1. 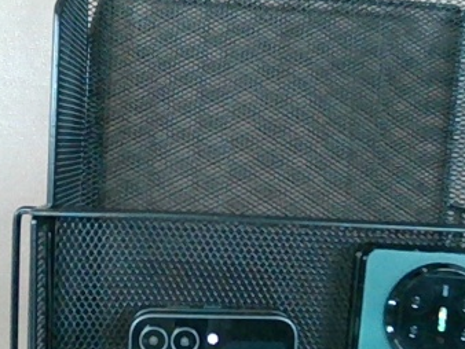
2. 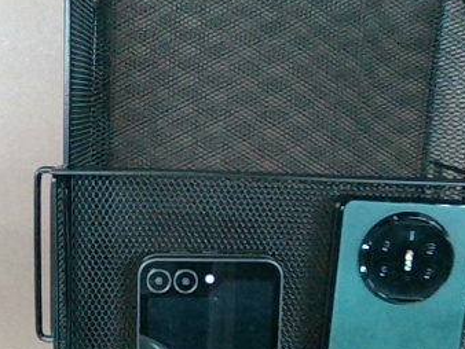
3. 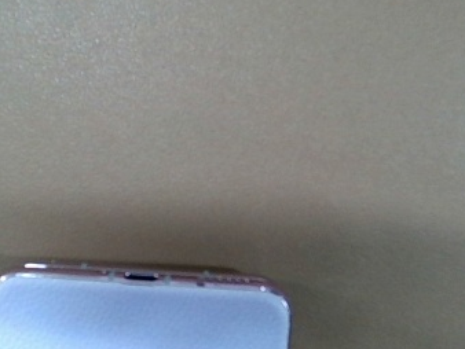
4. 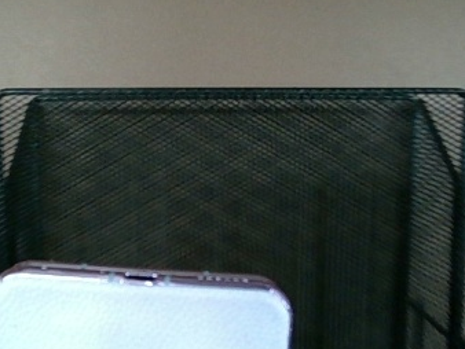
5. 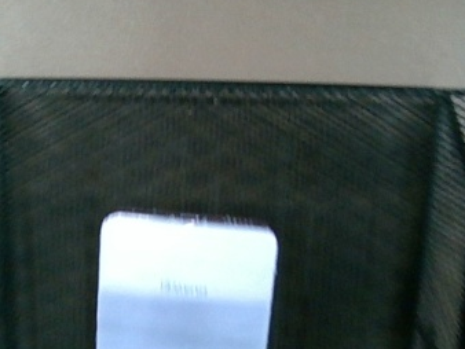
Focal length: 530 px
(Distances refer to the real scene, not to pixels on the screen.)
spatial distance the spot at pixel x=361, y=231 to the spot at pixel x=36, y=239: 19 cm
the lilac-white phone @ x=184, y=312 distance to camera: 23 cm
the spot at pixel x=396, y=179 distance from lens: 30 cm
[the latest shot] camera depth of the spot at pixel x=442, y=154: 30 cm
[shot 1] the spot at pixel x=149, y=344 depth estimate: 22 cm
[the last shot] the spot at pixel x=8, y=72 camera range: 28 cm
